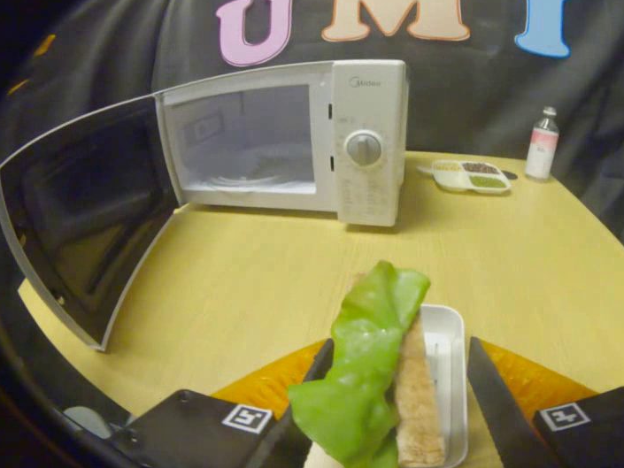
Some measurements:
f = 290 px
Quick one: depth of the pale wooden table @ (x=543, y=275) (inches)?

about 10.8 in

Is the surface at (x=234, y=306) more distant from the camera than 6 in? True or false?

true

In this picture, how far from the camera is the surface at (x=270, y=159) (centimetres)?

about 46.5 cm

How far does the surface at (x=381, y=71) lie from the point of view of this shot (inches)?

about 10.9 in

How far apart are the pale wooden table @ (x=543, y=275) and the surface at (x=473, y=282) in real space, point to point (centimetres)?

about 10.7 cm

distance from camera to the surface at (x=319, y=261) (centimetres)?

about 36.7 cm

